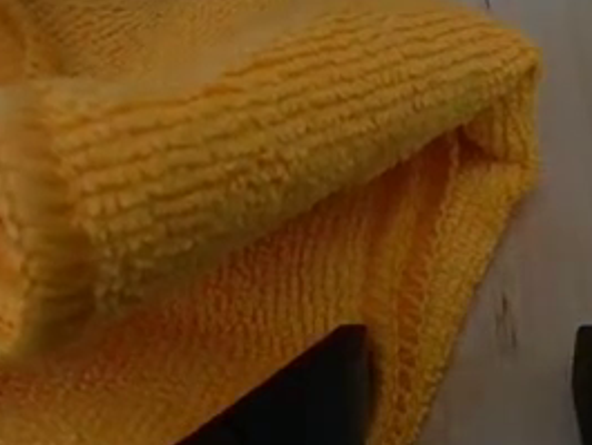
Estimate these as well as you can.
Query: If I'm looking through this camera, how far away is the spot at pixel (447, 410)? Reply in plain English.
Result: Around 113 mm.
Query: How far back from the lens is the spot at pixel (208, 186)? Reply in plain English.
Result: The depth is 88 mm.
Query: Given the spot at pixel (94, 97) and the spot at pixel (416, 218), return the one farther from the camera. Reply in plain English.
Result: The spot at pixel (416, 218).
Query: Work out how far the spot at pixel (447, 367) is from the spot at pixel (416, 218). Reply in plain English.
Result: ~27 mm
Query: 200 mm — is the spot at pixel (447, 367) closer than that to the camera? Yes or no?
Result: yes
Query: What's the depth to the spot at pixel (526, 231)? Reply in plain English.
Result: The depth is 124 mm.
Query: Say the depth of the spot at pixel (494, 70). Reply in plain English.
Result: Looks like 111 mm.
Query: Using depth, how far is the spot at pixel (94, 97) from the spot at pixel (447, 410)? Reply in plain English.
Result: About 70 mm.
